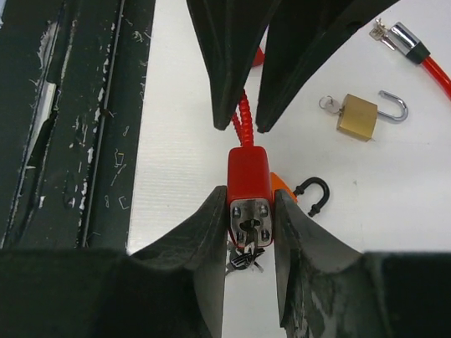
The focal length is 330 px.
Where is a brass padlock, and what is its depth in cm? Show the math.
Position in the image: (359, 114)
Endpoints: (363, 100), (367, 140)
Size in pixels = sqrt((367 - 363)^2 + (140 - 100)^2) = 40 px
Actual size: about 4.9 cm
Distance = focal length * actual size / size in pixels = 330 * 4.9 / 40 = 40.4 cm
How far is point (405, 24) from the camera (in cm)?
46.4
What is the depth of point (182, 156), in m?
0.346
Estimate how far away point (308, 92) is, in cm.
39.8
